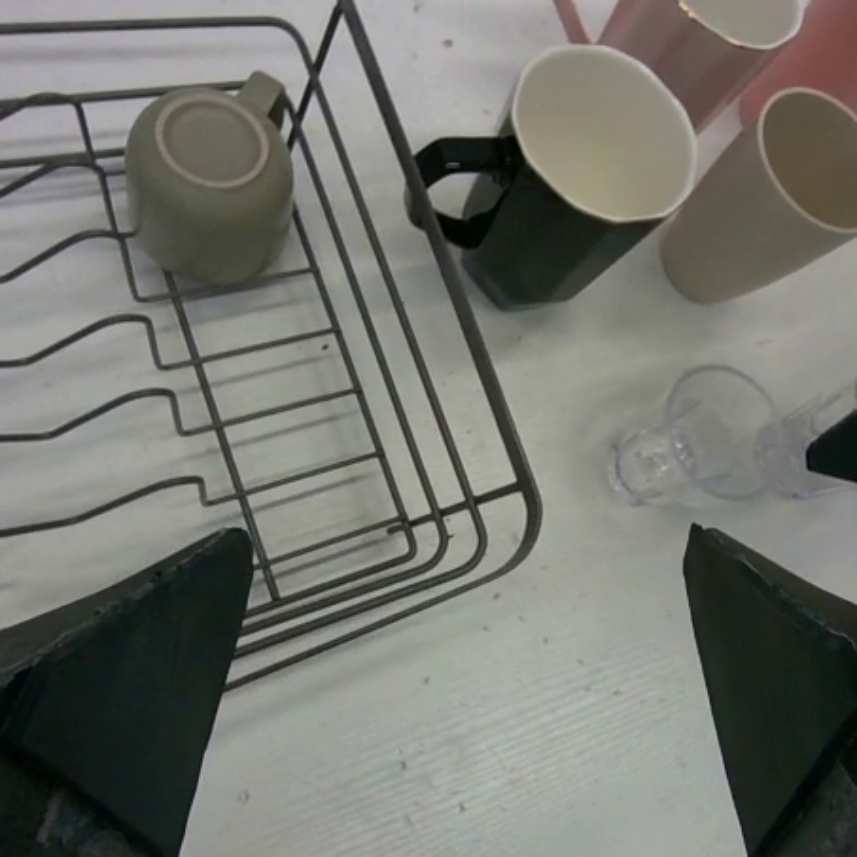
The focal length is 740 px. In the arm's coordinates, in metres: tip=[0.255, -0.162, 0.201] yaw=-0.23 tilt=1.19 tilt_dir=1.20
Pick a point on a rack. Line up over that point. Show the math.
Rack: pixel (93, 411)
Where the gripper would land: (335, 650)
Gap right in the image ≈ -0.107 m
Gap up in the image ≈ 0.094 m
Image right, in the arm's axes = (cos(yaw), sin(yaw)) = (cos(-0.23), sin(-0.23)) = (0.974, -0.228)
Image up, in the arm's axes = (-sin(yaw), cos(yaw)) = (0.228, 0.974)
Move = gap right · image right + gap up · image up = -0.107 · (0.974, -0.228) + 0.094 · (0.228, 0.974) = (-0.083, 0.116) m
Target = tip + move = (0.255, -0.162) + (-0.083, 0.116) = (0.172, -0.046) m
Length of the move = √((-0.083)² + 0.116²) = 0.143 m
Lined up before moving (within 0.02 m)? 0.143 ≥ 0.02, so no
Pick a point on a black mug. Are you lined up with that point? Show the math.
Black mug: pixel (589, 165)
Where the gripper would land: (335, 650)
Gap right in the image ≈ 0.080 m
Gap up in the image ≈ 0.194 m
Image right, in the arm's axes = (cos(yaw), sin(yaw)) = (cos(-0.23), sin(-0.23)) = (0.974, -0.228)
Image up, in the arm's axes = (-sin(yaw), cos(yaw)) = (0.228, 0.974)
Move = gap right · image right + gap up · image up = 0.080 · (0.974, -0.228) + 0.194 · (0.228, 0.974) = (0.122, 0.171) m
Target = tip + move = (0.255, -0.162) + (0.122, 0.171) = (0.377, 0.009) m
Length of the move = √(0.122² + 0.171²) = 0.210 m
Lined up (within 0.02 m)? 0.210 ≥ 0.02, so no
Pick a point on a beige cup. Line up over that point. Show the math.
Beige cup: pixel (736, 222)
Where the gripper would land: (335, 650)
Gap right in the image ≈ 0.169 m
Gap up in the image ≈ 0.202 m
Image right, in the arm's axes = (cos(yaw), sin(yaw)) = (cos(-0.23), sin(-0.23)) = (0.974, -0.228)
Image up, in the arm's axes = (-sin(yaw), cos(yaw)) = (0.228, 0.974)
Move = gap right · image right + gap up · image up = 0.169 · (0.974, -0.228) + 0.202 · (0.228, 0.974) = (0.211, 0.158) m
Target = tip + move = (0.255, -0.162) + (0.211, 0.158) = (0.466, -0.004) m
Length of the move = √(0.211² + 0.158²) = 0.264 m
Lined up before moving (within 0.02 m)? 0.264 ≥ 0.02, so no
